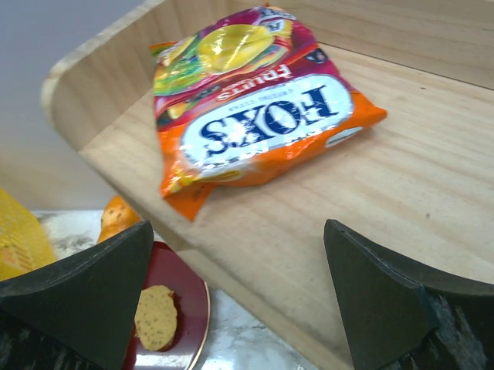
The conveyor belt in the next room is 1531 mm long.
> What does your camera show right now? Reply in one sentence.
A colourful Fox's packet lies in a pale wooden tray or drawer, with a red dish holding a tan item below it and two dark gripper fingers at the edges.
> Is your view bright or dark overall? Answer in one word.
Bright
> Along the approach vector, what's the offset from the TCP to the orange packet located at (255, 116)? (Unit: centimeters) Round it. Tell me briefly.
Estimated 5 cm.
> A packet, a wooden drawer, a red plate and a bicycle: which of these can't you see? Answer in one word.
Bicycle
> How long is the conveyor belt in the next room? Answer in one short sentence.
The conveyor belt is 1531 mm long.
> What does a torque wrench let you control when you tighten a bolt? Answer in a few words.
The tightening torque applied
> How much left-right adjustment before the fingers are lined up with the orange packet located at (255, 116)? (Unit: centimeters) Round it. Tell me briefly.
From here, 1 cm right.
